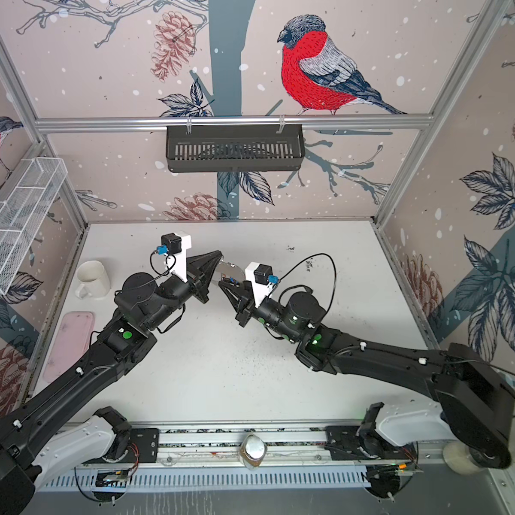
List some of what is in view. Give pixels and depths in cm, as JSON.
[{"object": "aluminium base rail", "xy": [178, 445], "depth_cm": 75.9}, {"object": "white ceramic mug", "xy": [92, 276], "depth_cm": 101.2}]
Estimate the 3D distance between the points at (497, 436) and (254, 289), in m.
0.402
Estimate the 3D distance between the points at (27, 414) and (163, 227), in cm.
87.8
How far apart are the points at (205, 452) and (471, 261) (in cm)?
82.5
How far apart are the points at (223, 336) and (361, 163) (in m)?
0.762
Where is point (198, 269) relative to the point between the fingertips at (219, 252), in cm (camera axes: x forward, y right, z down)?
-5.5, -4.2, 3.1
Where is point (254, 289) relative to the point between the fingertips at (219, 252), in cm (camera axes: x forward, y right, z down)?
-2.9, 6.9, 7.3
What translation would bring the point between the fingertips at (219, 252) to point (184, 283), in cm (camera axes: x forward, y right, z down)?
-6.1, -6.9, 5.8
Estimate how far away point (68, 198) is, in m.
1.177
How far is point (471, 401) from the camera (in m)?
0.421
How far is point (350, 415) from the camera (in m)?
0.794
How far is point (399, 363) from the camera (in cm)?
49.5
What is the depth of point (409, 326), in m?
0.956
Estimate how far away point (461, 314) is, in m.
0.851
